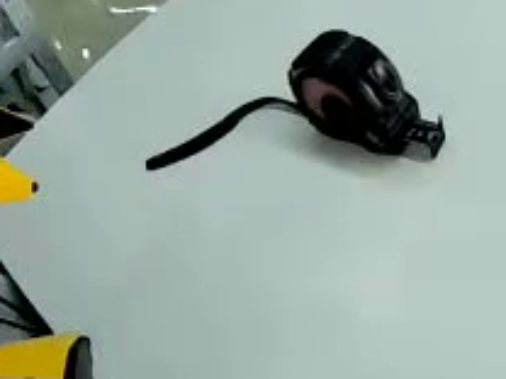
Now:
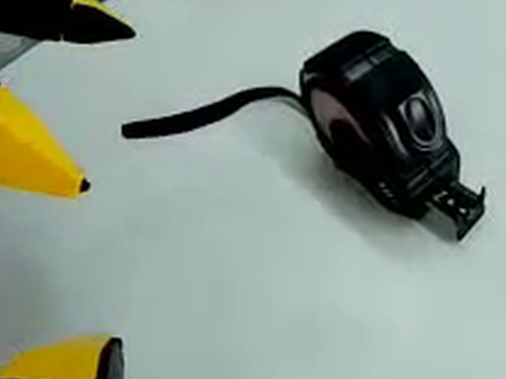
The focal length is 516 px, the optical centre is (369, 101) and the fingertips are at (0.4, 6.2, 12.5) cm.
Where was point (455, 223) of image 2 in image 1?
[428, 147]
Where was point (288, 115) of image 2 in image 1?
[280, 116]
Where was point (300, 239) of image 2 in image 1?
[314, 198]
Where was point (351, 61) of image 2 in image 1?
[326, 52]
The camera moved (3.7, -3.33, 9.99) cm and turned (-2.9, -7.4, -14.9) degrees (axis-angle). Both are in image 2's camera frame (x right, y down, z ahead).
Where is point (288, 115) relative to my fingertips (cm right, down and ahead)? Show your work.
Match in image 1: (280, 116)
Lens distortion: small
Without the rotation = (280, 116) rotated by (2.9, 7.4, 14.9) degrees = (349, 76)
Disparity in x = 349 - 288 = 61 px
Pixels from centre = 349 - 369 = -20 px
Depth = (focal length · move right - pixels from centre · move ahead) / disparity = (516 · 3.7 - (-20) · 9.99) / 61 = (1909.2 - (-199.8)) / 61 = 2109 / 61 = 34.6 cm
Right of the camera = (x - centre x) · depth / focal length = (288 - 369) · 34.6 / 516 = -5.4 cm
Down from the camera = (y - centre y) · depth / focal length = (115 - 101) · 34.6 / 516 = 0.9 cm
Offset = (right, down, depth) - fingertips = (-5.4, 0.9, 34.6) - (0.4, 6.2, 12.5) = (-5.8, -5.3, 22.1) cm
Between the fingers? no
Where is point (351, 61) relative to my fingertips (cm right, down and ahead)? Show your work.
Match in image 1: (326, 52)
Lens distortion: small
Without the rotation = (326, 52) rotated by (2.9, 7.4, 14.9) degrees = (409, 25)
Disparity in x = 409 - 351 = 58 px
Pixels from centre = 409 - 369 = 40 px
Depth = (focal length · move right - pixels from centre · move ahead) / disparity = (516 · 3.7 - 40 · 9.99) / 58 = (1909.2 - 399.6) / 58 = 1509.6 / 58 = 26.0 cm
Right of the camera = (x - centre x) · depth / focal length = (351 - 369) · 26.0 / 516 = -0.9 cm
Down from the camera = (y - centre y) · depth / focal length = (61 - 101) · 26.0 / 516 = -2.0 cm
Offset = (right, down, depth) - fingertips = (-0.9, -2.0, 26.0) - (0.4, 6.2, 12.5) = (-1.3, -8.2, 13.5) cm
Between the fingers? no
